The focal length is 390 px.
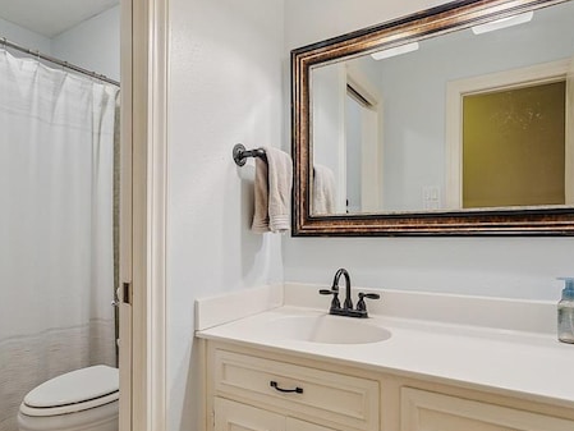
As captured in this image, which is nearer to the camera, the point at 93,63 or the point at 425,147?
the point at 425,147

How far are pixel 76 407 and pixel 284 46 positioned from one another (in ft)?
5.68

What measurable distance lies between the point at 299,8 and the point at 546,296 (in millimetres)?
1479

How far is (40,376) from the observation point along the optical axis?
197 cm

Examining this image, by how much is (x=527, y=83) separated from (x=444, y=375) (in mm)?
991

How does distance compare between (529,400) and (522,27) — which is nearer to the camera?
(529,400)

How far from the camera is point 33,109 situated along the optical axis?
2.02 metres

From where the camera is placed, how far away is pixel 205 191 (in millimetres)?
1323

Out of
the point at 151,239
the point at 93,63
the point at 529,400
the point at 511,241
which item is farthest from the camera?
the point at 93,63

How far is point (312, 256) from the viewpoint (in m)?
1.69

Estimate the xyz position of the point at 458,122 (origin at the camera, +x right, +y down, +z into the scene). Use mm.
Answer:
(596, -324, 1435)

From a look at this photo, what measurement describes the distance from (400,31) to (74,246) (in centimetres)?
192

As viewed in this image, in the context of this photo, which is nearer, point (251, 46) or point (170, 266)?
point (170, 266)

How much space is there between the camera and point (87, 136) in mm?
2247

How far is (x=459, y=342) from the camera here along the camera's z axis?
1182 millimetres

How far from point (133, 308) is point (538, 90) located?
1.43 m

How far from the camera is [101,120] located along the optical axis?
7.53 feet

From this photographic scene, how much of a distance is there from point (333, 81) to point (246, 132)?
45 centimetres

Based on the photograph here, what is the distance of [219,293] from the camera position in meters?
1.37

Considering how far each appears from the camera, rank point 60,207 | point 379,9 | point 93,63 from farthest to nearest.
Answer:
point 93,63
point 60,207
point 379,9

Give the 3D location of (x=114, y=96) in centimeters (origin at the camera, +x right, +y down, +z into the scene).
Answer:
(-104, -71, 235)

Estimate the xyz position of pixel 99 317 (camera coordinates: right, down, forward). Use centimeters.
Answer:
(-111, 60, 224)

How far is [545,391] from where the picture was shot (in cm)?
81
